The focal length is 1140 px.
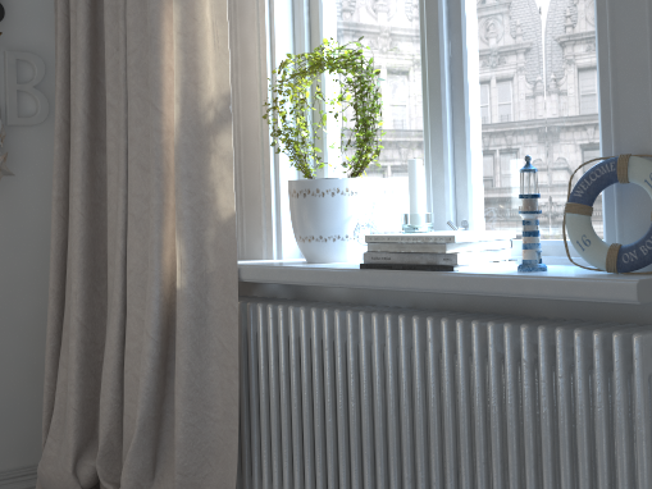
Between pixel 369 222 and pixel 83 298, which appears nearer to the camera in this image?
pixel 369 222

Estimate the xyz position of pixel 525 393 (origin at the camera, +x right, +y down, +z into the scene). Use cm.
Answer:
(39, 29, 225)

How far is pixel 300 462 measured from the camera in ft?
9.26

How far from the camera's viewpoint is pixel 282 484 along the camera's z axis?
2899 millimetres

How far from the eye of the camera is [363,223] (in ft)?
8.83

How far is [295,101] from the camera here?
122 inches

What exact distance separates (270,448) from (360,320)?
22.0 inches

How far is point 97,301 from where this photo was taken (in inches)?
130

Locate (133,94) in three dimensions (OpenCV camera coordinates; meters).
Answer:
(-0.53, -0.41, 3.10)

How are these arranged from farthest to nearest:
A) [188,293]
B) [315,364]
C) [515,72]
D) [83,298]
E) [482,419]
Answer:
[83,298], [188,293], [315,364], [515,72], [482,419]

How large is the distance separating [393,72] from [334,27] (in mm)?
267

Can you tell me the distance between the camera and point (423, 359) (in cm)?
248

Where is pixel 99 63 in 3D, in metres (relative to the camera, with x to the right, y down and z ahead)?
(-0.67, -0.53, 3.32)

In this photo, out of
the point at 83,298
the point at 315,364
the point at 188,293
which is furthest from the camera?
the point at 83,298

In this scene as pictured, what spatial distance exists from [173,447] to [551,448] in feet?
3.95

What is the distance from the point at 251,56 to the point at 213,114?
0.27m

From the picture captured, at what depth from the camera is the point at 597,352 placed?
2.12 metres

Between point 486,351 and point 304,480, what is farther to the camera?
point 304,480

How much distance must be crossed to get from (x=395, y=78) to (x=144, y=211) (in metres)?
0.78

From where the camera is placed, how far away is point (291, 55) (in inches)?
114

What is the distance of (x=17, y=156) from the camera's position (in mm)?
3653

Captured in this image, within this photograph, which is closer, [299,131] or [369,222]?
[369,222]

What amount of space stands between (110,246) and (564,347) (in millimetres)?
1497
